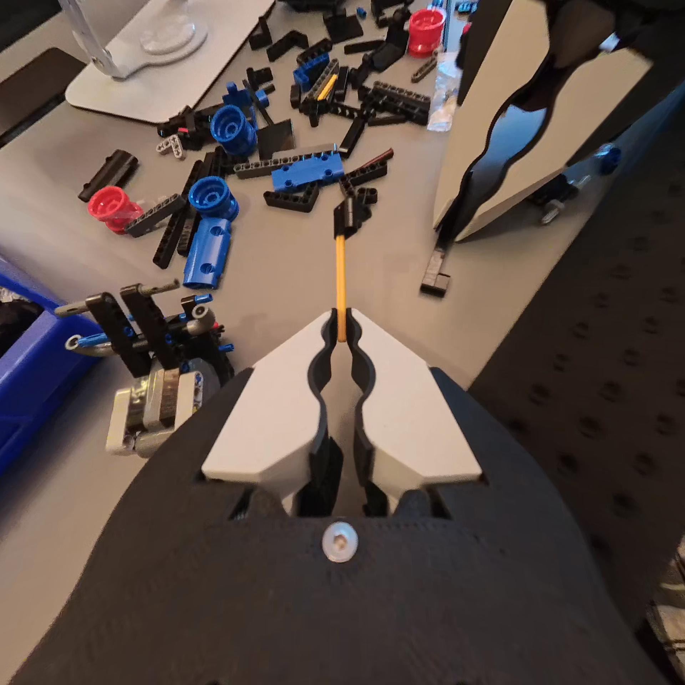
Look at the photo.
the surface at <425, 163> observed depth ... 9 inches.
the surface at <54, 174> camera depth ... 11 inches.
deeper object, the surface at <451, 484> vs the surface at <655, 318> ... The surface at <655, 318>.
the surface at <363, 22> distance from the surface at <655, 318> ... 15 inches.
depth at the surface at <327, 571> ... 2 inches.
